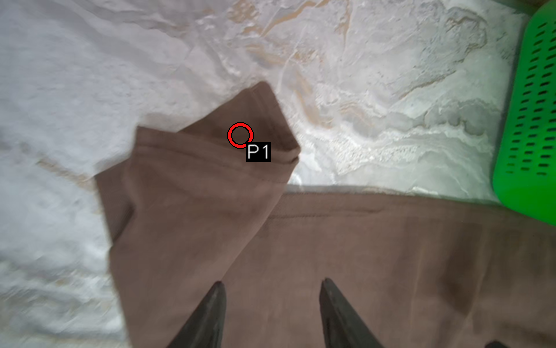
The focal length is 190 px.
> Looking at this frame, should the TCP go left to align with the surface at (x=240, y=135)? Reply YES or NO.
YES
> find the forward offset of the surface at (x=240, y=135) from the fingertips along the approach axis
10.3cm
